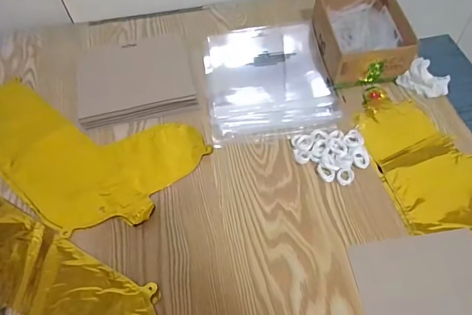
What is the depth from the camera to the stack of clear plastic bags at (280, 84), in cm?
63.0
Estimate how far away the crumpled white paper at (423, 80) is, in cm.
58.7
